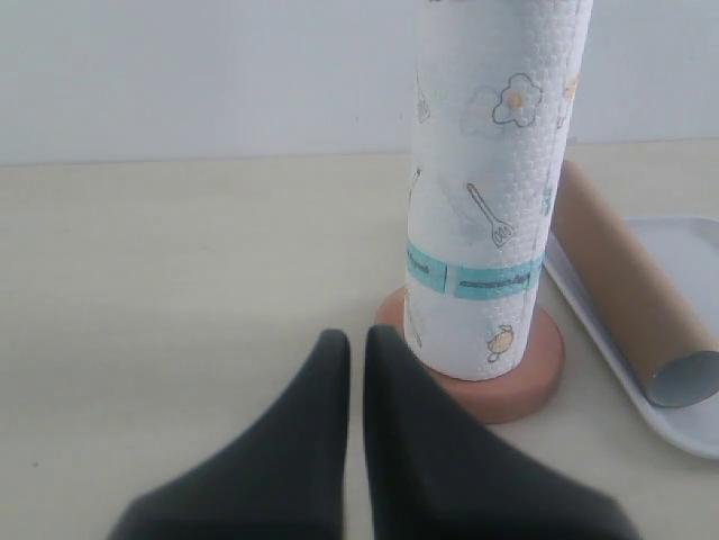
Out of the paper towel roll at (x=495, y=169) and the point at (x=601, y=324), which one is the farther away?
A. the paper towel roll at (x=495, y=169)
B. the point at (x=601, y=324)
B.

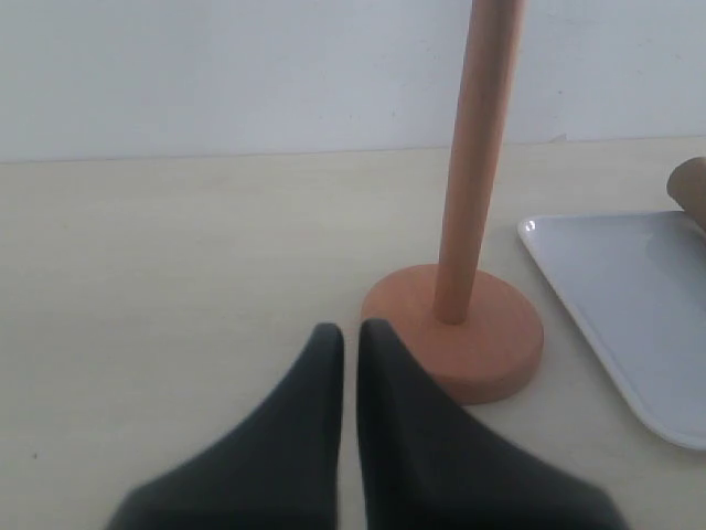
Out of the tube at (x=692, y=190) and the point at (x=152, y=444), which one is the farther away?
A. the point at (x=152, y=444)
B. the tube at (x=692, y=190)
B.

